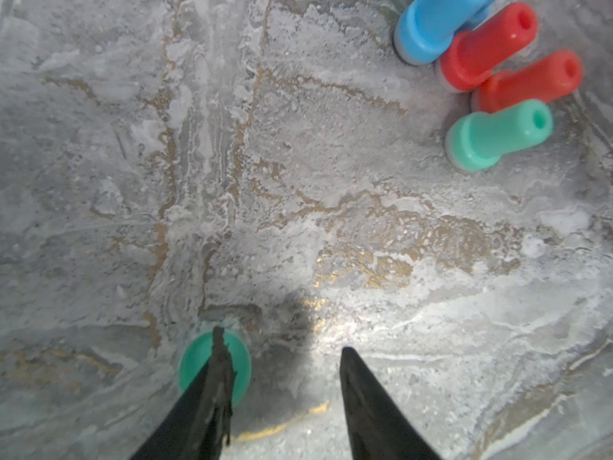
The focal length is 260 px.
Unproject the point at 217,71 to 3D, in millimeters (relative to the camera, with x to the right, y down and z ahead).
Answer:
(-38, -62, 102)

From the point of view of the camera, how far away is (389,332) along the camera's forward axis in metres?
0.13

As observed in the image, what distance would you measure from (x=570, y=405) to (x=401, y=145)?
165 millimetres

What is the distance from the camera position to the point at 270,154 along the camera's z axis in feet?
0.36

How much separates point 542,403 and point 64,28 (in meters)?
0.28

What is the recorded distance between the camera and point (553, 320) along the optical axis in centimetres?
15.6

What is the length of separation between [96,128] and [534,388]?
0.24 meters

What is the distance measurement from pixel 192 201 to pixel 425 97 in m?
0.12

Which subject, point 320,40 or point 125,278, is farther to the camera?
point 320,40

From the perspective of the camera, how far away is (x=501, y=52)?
0.12 metres

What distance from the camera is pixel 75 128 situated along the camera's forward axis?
88 millimetres

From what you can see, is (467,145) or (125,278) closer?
(125,278)

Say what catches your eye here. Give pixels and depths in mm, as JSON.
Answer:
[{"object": "tabletop", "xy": [282, 179], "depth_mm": 111}]

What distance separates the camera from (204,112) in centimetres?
10.1

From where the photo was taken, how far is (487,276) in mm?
143

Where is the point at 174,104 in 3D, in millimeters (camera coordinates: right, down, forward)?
(-53, -48, 98)

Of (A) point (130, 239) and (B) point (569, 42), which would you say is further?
(B) point (569, 42)

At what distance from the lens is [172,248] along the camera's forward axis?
9.8 cm
